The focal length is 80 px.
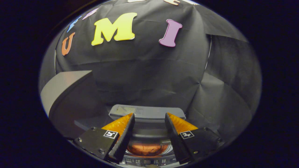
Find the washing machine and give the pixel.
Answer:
[147, 135]

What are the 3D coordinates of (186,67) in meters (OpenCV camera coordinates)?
(0.288, -0.180, 0.565)

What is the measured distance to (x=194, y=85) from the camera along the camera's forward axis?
609mm

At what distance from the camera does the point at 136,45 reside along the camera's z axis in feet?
1.438

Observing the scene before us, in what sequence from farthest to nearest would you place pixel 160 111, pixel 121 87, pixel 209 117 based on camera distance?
pixel 121 87, pixel 209 117, pixel 160 111

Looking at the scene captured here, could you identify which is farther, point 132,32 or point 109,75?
point 109,75

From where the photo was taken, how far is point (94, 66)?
47.6 centimetres

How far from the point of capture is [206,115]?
478 millimetres

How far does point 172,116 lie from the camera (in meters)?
0.128

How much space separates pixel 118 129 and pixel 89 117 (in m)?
0.218

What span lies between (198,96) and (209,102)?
128mm

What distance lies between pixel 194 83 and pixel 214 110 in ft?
1.074

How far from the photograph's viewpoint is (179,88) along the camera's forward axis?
2.238 feet

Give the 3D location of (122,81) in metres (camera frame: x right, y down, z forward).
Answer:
(-0.254, -0.050, 0.623)

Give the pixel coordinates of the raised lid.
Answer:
(67, 93)

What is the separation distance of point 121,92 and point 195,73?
70.4 cm

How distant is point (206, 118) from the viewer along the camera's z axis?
0.467 m

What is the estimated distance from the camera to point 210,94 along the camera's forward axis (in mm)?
474

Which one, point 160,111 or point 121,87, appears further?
point 121,87
